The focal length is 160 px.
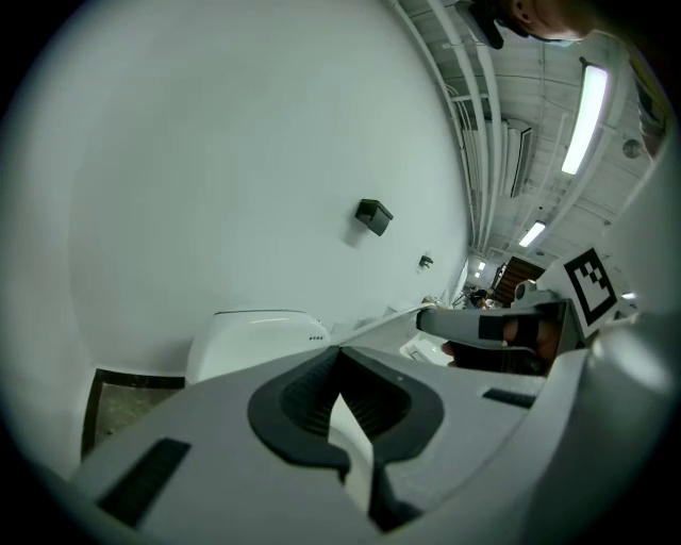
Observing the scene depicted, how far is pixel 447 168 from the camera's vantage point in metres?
1.333

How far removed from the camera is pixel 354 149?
0.627 m

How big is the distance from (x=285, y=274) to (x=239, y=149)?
1.564ft

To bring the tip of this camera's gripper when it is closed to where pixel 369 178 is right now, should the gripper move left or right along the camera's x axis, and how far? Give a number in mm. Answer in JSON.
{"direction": "right", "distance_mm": 146}

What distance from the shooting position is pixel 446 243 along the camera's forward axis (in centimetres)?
206.5

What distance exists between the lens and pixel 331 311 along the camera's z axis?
0.927m

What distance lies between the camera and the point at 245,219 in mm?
475

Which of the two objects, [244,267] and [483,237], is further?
[483,237]

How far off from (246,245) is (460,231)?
3.289m

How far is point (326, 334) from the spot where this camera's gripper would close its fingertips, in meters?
0.401

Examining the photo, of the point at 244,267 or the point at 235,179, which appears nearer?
the point at 235,179

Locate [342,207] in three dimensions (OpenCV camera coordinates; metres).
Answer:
(0.013, -0.293, 0.707)

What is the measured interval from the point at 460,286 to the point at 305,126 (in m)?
6.312

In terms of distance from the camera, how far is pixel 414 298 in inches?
74.36

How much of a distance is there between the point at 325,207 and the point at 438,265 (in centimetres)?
215.9

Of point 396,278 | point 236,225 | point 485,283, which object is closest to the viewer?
point 236,225

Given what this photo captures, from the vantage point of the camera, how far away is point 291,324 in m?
0.394

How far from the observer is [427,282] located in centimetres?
202.6

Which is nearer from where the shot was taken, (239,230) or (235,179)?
(235,179)

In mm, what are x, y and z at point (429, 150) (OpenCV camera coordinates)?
(714, -959, 1009)

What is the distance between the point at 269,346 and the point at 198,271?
34.7cm

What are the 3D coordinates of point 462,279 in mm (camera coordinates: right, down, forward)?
(4301, 292, 4856)

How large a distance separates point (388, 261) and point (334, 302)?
20.41 inches

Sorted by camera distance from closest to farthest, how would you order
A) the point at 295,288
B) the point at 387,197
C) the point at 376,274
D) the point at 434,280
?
the point at 295,288, the point at 387,197, the point at 376,274, the point at 434,280

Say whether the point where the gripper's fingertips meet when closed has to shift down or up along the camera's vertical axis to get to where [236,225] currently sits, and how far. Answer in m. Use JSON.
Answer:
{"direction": "up", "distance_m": 0.203}

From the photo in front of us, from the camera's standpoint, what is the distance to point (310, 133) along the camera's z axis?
0.484 metres

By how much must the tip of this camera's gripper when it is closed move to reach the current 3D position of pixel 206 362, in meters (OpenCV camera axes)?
(-0.255, 0.118, 0.117)
